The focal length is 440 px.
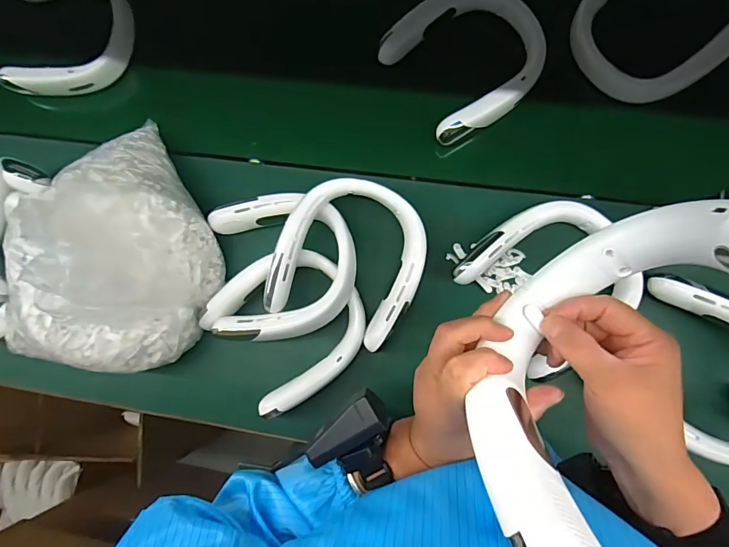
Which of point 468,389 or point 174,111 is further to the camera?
point 174,111

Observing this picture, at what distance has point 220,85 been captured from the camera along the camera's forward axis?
2.262ft

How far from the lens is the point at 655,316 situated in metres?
0.60

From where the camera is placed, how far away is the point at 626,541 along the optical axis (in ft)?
0.89

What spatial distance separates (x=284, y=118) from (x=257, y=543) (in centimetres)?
56.4

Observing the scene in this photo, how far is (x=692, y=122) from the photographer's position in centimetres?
50.5

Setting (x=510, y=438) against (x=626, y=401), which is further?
(x=626, y=401)

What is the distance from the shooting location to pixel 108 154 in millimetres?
568

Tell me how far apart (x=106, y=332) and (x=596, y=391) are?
21.69 inches

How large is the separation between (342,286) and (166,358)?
262mm

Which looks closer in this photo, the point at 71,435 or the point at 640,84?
the point at 640,84

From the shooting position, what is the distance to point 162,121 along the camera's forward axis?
675 mm

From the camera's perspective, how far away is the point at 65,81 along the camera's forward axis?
637mm

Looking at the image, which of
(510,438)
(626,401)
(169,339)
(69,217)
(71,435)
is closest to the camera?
(510,438)

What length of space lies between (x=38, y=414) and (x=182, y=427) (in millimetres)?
296

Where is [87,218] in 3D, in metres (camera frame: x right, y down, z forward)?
(-0.329, -0.065, 0.522)

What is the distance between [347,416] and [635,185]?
0.48 m

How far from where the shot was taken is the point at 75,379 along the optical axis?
2.472 ft

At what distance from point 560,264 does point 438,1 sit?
477 millimetres

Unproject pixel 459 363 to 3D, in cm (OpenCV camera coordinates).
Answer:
(6.1, 5.8, 27.9)

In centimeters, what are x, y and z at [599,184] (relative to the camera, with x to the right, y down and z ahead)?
(32.1, -12.2, 59.9)

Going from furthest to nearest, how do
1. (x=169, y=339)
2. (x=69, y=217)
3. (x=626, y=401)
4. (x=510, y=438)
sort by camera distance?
(x=169, y=339) → (x=69, y=217) → (x=626, y=401) → (x=510, y=438)

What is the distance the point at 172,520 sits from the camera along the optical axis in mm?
310
